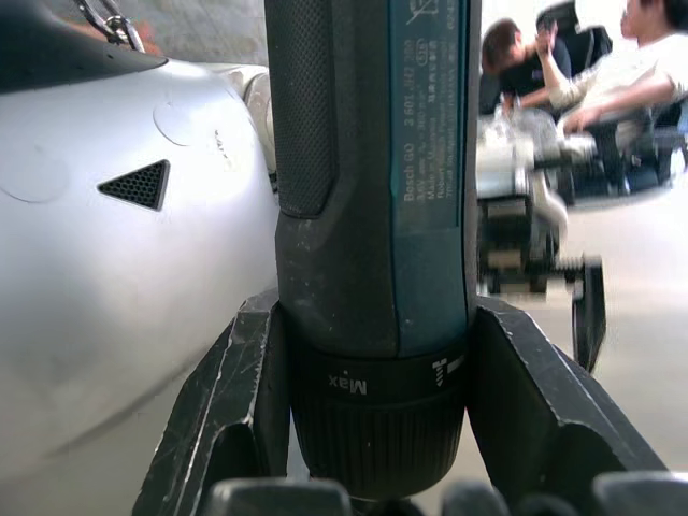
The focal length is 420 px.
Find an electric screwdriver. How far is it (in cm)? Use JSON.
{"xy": [373, 77], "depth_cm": 6.0}
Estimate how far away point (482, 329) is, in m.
0.080
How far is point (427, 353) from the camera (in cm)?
7.4
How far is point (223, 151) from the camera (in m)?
0.193
